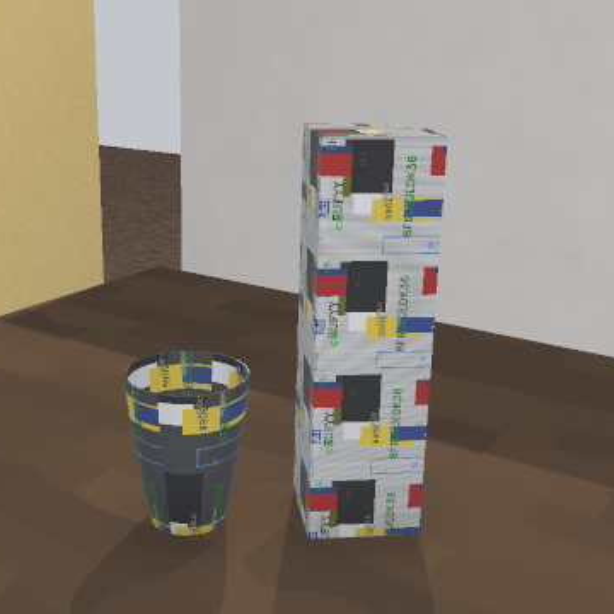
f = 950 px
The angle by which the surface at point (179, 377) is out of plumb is 6 deg.
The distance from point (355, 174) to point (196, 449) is 7 inches.
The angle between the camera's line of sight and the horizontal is 17 deg.
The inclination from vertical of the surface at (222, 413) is 6 deg.
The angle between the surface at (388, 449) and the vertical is 0 deg.
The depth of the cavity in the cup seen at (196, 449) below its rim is 4 inches.
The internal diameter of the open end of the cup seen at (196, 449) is 3 inches.
